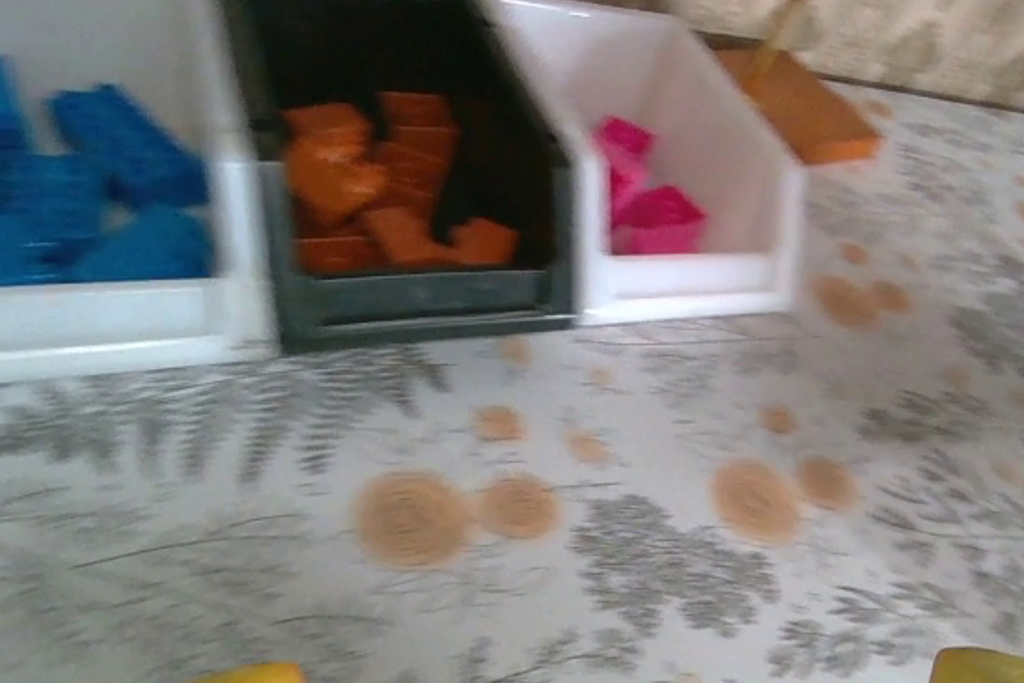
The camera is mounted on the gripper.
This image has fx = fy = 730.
Query: how long the blue brick located at [146, 168] in real life
a. 6.7cm
b. 3.4cm
Result: a
Query: Need the closer of the white rectangular plastic bin located at [594, 62] and the blue brick located at [146, 168] to the camera.
a. the blue brick
b. the white rectangular plastic bin
Result: a
